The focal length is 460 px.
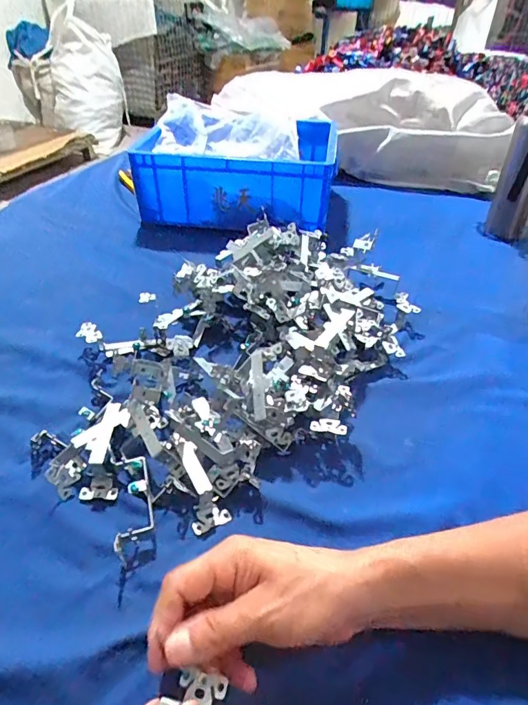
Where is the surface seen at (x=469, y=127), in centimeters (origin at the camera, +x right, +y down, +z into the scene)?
(41.2, -45.0, 91.3)

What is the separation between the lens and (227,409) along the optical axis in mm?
436

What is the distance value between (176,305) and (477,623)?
454 mm

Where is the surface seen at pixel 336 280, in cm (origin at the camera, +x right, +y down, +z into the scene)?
(9.0, -8.9, 56.0)

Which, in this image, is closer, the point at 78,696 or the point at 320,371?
the point at 78,696

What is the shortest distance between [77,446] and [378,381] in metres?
0.32

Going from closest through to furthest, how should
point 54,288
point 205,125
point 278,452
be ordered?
point 278,452 → point 54,288 → point 205,125

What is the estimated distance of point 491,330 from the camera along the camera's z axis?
59.6 centimetres

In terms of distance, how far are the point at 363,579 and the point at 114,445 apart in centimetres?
25.0

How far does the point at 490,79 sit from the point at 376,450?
5.142 ft

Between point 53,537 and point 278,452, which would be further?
point 278,452

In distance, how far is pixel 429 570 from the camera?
298 millimetres

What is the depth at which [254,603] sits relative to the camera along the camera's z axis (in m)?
0.27

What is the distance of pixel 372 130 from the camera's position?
926mm

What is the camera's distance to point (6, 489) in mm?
414

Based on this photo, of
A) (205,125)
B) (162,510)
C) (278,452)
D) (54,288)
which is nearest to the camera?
(162,510)

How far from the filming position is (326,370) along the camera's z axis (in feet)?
1.57

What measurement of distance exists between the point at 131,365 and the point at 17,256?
0.36 meters

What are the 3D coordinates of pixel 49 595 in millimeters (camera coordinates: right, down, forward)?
(-165, 186, 349)

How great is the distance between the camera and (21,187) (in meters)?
2.45

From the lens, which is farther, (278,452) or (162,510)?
(278,452)

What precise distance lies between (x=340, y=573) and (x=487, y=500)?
0.20 metres

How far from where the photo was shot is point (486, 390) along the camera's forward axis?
0.51 m
